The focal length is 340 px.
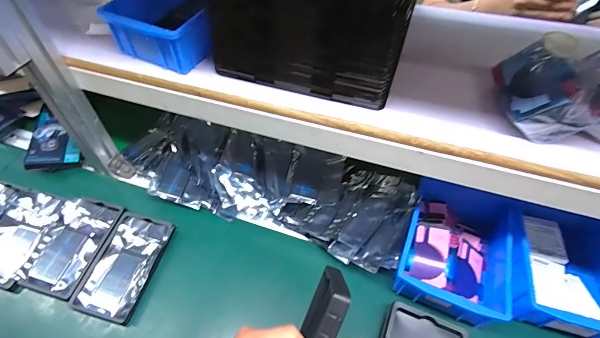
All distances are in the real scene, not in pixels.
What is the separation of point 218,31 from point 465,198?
1.465ft

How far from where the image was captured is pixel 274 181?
56.4 centimetres

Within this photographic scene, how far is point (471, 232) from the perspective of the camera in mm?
557

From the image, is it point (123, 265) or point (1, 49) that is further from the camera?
point (123, 265)

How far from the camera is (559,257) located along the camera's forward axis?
528 millimetres

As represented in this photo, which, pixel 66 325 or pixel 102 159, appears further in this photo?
pixel 102 159

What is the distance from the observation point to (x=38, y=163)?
0.59 metres

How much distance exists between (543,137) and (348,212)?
259mm

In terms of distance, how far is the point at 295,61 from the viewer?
0.39 m

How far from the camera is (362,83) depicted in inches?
15.28

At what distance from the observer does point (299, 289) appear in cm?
50.6

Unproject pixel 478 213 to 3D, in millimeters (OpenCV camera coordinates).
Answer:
(274, 68, 552)

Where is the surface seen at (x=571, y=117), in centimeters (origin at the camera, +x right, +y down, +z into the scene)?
(25.7, -4.9, 34.7)

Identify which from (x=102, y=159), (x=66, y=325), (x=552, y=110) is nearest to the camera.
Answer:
(x=552, y=110)

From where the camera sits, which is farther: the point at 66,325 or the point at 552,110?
the point at 66,325

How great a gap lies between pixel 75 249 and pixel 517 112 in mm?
624

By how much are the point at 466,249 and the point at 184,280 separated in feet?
1.38

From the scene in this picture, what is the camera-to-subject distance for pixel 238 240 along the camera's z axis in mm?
543

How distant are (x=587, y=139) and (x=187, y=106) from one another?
1.591 ft

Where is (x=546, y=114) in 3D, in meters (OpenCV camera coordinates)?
(0.236, -0.053, 0.350)

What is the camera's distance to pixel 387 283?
1.651ft

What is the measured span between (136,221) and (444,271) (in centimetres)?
48.0

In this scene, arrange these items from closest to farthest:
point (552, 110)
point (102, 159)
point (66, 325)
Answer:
point (552, 110) < point (66, 325) < point (102, 159)
